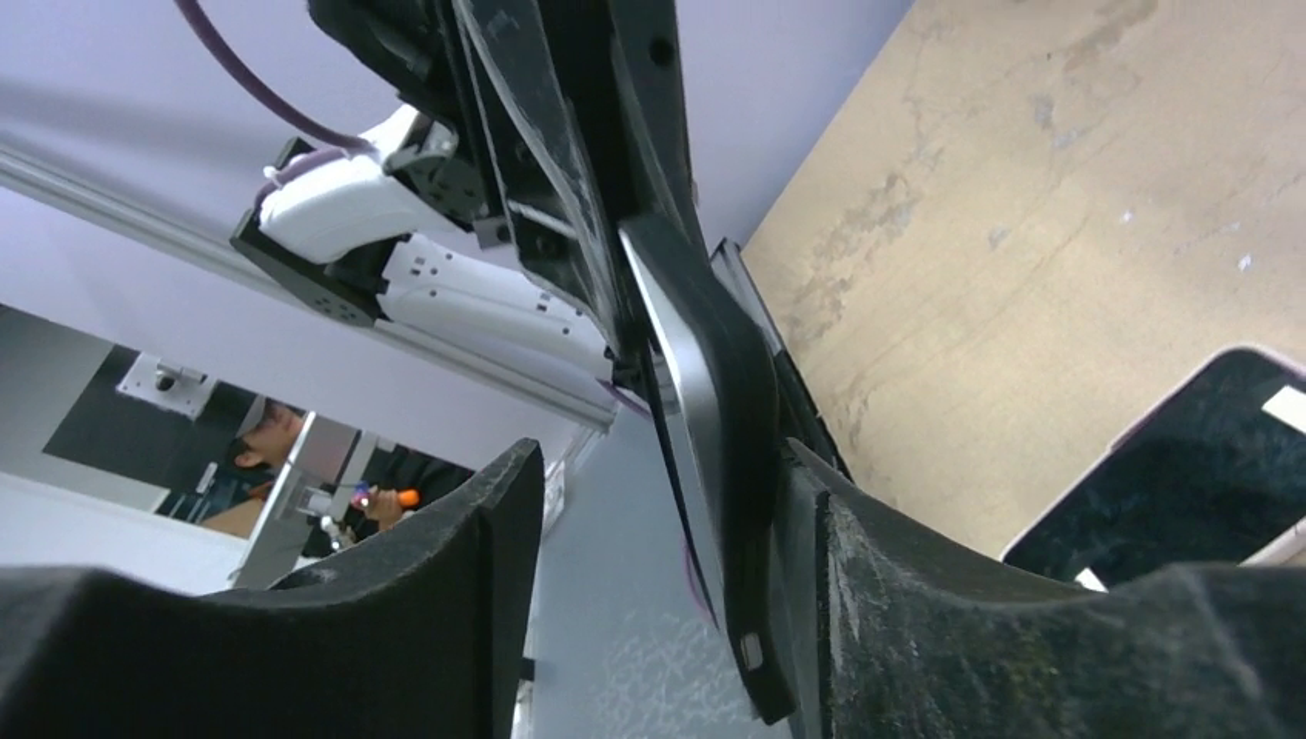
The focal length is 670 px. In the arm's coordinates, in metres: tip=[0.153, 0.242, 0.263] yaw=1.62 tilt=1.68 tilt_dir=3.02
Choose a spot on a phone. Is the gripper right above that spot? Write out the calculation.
Phone: pixel (1189, 496)
Where the gripper would land: (1265, 710)
Error right in the image ≈ 0.027 m (measured parallel to the ground, though from here the point appears left of the landing spot)
Error up in the image ≈ 0.072 m
Image right, in the arm's axes = (cos(yaw), sin(yaw)) = (cos(1.62), sin(1.62)) = (-0.049, 0.999)
Image up, in the arm's axes = (-sin(yaw), cos(yaw)) = (-0.999, -0.049)
Move = error right * image right + error up * image up = 0.027 * (-0.049, 0.999) + 0.072 * (-0.999, -0.049) = (-0.073, 0.023) m
New position = tip + move = (0.153, 0.242) + (-0.073, 0.023) = (0.080, 0.265) m
Length of the move = sqrt((-0.073)^2 + 0.023^2) = 0.077 m
Lined up (within 0.02 m)? 0.077 >= 0.02, so no
